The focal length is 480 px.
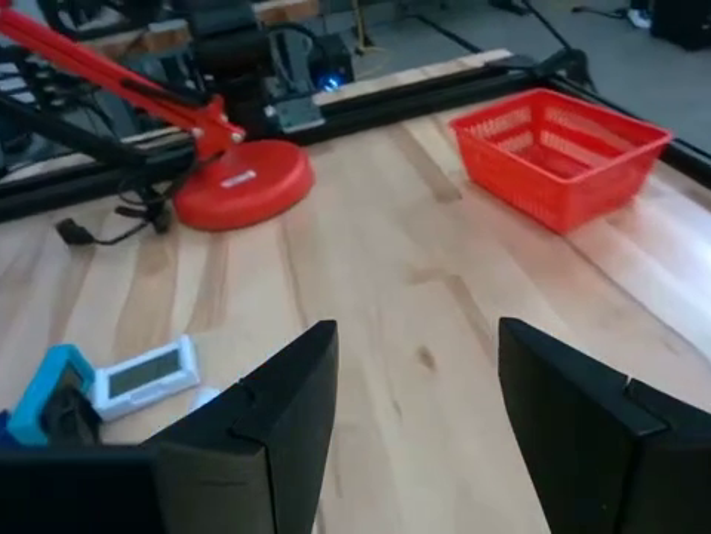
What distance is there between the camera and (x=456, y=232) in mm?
400

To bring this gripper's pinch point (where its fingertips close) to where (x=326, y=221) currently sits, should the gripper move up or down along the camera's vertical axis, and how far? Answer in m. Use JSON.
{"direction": "up", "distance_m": 0.059}

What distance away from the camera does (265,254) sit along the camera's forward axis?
1.398 feet

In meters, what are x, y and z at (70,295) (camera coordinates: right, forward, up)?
(-0.247, 0.432, -0.025)

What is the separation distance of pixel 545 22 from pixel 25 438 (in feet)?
13.260

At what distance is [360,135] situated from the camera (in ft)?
1.923

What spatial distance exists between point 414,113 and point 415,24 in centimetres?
391.4

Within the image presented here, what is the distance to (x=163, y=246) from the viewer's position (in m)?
0.468

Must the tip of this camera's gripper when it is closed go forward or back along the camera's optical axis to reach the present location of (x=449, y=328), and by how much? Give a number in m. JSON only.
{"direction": "forward", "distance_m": 0.211}

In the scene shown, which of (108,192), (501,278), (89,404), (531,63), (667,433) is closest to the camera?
(667,433)

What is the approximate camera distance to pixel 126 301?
41.1 centimetres

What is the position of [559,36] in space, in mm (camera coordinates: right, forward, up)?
(1426, 3268, 1611)

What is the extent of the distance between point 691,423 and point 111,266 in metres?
0.482

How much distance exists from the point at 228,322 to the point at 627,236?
1.013 feet

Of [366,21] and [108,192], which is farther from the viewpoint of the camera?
[366,21]

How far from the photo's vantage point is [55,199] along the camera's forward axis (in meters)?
0.569

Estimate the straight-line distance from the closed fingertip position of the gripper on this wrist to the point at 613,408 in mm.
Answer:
49

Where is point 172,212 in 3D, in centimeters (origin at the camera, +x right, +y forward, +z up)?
(-19.2, 51.9, 5.7)

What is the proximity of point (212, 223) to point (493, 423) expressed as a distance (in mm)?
320

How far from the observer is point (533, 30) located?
3.350 metres

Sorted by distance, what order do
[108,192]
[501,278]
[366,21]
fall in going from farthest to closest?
[366,21], [108,192], [501,278]

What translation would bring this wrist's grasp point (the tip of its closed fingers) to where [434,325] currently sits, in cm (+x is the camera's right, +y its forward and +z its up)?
(3.7, 21.6, -2.2)

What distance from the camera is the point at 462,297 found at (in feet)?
1.119

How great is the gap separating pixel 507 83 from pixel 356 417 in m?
0.484

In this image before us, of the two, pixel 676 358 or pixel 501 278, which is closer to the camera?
pixel 676 358

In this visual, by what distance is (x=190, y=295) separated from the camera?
40.0 centimetres

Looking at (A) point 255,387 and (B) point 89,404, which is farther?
(B) point 89,404
